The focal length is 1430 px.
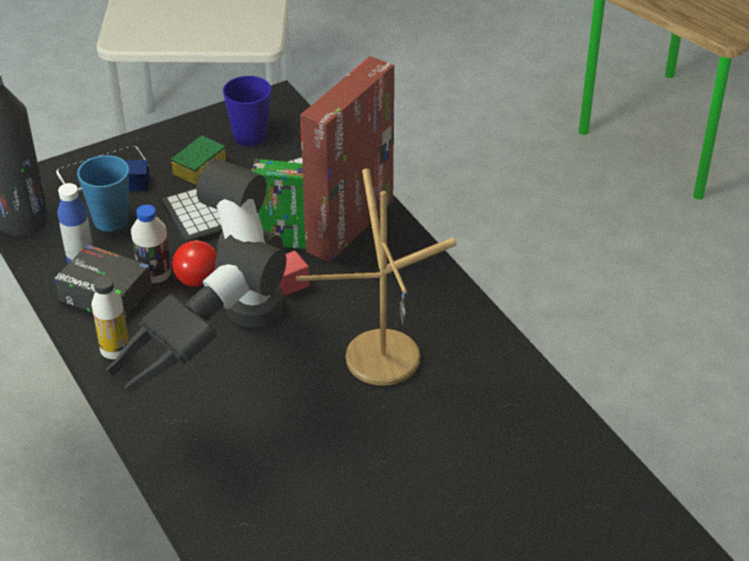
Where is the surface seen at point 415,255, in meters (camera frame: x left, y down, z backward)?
(-0.061, -0.037, -2.151)

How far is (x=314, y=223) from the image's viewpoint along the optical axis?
242.8 centimetres

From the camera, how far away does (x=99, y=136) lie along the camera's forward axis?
151.99 inches

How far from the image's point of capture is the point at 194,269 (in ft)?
7.786

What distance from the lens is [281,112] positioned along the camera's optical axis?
9.133 feet

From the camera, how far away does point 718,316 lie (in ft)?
10.987

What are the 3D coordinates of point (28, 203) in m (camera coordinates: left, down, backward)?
(0.598, -0.133, -2.478)

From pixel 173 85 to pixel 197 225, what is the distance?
1.607 m

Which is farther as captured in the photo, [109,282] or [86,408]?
[86,408]

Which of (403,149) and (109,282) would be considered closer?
(109,282)

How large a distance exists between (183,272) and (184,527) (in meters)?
0.494

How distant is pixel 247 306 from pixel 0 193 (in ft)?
1.603

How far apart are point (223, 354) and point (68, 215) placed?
0.359 meters

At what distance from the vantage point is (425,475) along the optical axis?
2.122 metres

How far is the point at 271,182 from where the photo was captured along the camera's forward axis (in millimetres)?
2401

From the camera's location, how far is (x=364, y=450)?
215.8 centimetres

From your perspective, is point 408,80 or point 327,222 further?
point 408,80

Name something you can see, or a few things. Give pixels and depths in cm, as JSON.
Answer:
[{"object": "box", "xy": [283, 201], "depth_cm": 242.5}]
